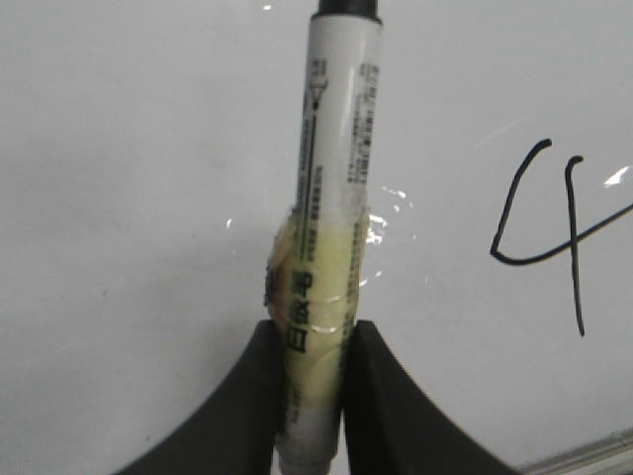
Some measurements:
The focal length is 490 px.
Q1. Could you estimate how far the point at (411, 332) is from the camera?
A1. About 205 millimetres

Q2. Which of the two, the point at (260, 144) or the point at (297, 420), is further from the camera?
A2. The point at (260, 144)

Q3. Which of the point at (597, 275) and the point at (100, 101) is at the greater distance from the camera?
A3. The point at (597, 275)

